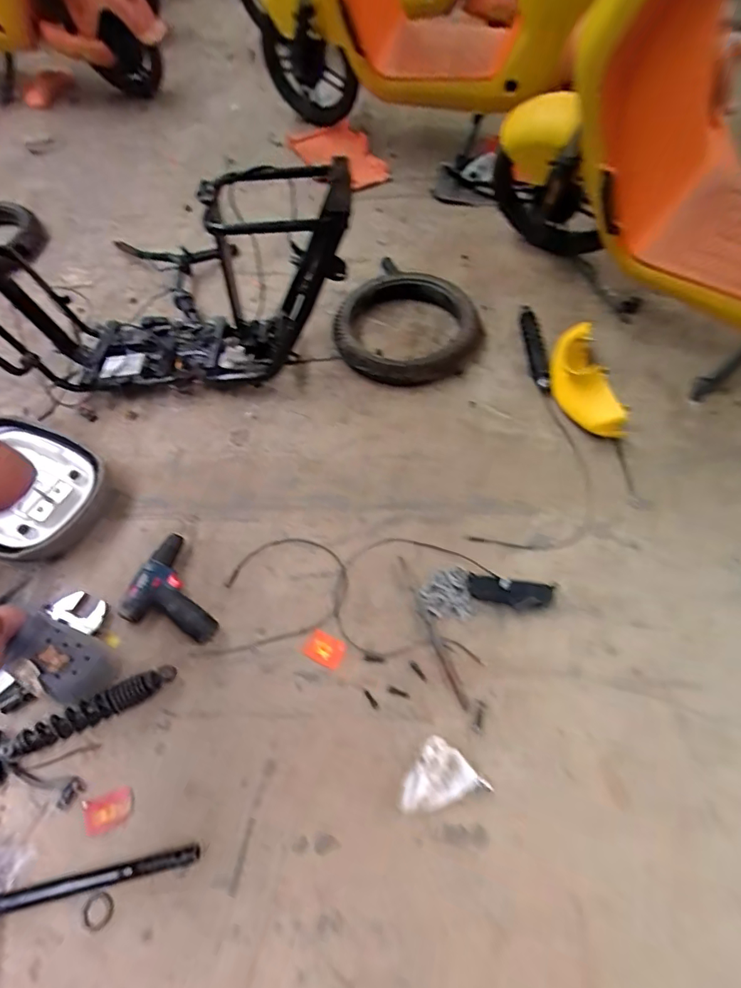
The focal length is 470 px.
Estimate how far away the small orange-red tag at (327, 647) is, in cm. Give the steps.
Edges: (306, 640), (343, 659)
Actual span ≈ 7.6 cm
Span in pixels = √((343 - 306)² + (659 - 640)²) = 42 px
Distance from the camera = focal length × actual span / span in pixels = 470 × 7.6 / 42 = 85.0 cm
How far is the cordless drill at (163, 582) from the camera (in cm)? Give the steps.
Edges: (181, 535), (181, 632)
Actual span ≈ 18.3 cm
Span in pixels = 632 - 535 = 97 px
Distance from the camera = focal length × actual span / span in pixels = 470 × 18.3 / 97 = 88.7 cm
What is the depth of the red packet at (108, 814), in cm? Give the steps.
Edges: (83, 820), (133, 802)
Actual span ≈ 8.4 cm
Span in pixels = √((133 - 83)² + (820 - 802)²) = 53 px
Distance from the camera = focal length × actual span / span in pixels = 470 × 8.4 / 53 = 74.5 cm
